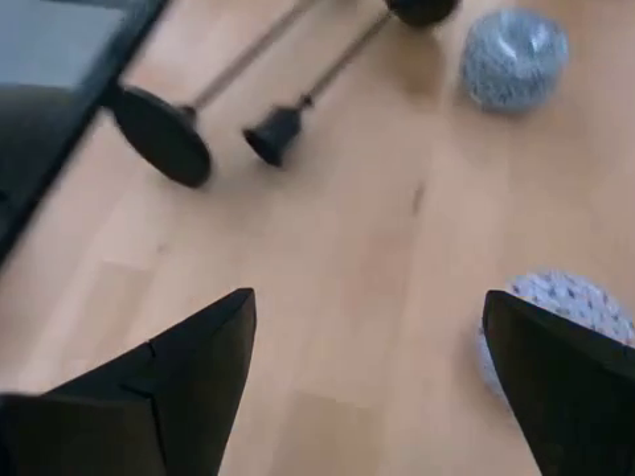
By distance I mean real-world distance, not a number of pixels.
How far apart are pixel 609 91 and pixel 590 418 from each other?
0.290 m

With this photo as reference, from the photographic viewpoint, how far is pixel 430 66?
301mm

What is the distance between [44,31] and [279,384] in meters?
0.344

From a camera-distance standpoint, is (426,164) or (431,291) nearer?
(431,291)

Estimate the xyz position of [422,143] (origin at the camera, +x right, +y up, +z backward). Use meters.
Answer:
(0.067, 0.060, -0.271)

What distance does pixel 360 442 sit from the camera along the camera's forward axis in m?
0.196

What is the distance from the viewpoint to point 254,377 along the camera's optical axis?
21.4cm

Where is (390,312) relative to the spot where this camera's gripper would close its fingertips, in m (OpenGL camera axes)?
(0.024, -0.021, -0.114)

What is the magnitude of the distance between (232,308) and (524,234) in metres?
0.198

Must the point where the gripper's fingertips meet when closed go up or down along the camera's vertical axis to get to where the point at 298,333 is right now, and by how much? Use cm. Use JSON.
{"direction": "down", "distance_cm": 3.2}

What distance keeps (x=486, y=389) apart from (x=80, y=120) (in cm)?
30.9

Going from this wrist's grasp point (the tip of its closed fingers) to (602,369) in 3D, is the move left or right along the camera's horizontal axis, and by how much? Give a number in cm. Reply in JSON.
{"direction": "right", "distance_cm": 2.9}

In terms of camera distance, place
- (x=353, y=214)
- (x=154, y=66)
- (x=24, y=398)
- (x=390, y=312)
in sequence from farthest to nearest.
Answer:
(x=154, y=66) > (x=353, y=214) > (x=390, y=312) > (x=24, y=398)

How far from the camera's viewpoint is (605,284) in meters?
0.220

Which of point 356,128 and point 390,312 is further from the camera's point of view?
point 356,128

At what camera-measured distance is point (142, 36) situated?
1.134ft

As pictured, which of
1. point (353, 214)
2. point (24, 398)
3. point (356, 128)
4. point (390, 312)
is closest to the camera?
point (24, 398)

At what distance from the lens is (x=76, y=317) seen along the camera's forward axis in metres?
0.237

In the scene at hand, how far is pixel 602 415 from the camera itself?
0.213 ft

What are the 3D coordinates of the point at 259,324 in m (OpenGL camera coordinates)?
(-0.030, -0.045, -0.227)

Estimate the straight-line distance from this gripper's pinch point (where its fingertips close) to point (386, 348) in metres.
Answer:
0.114

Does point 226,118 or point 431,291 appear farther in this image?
point 226,118

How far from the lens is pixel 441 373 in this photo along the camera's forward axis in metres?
0.207

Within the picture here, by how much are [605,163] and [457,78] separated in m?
0.110

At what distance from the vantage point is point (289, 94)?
0.300 metres

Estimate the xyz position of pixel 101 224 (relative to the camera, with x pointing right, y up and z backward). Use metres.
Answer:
(-0.131, 0.008, -0.265)

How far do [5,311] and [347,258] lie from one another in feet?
0.629
